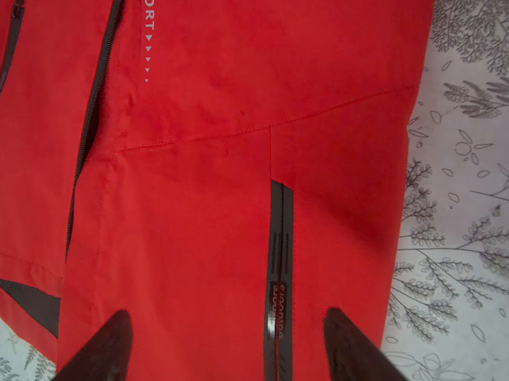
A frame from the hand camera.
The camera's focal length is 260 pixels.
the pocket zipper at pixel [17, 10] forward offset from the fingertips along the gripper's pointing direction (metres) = 0.247
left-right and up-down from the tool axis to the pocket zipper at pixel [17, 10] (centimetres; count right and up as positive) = -21.6, 11.1
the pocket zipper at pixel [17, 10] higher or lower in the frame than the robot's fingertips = higher
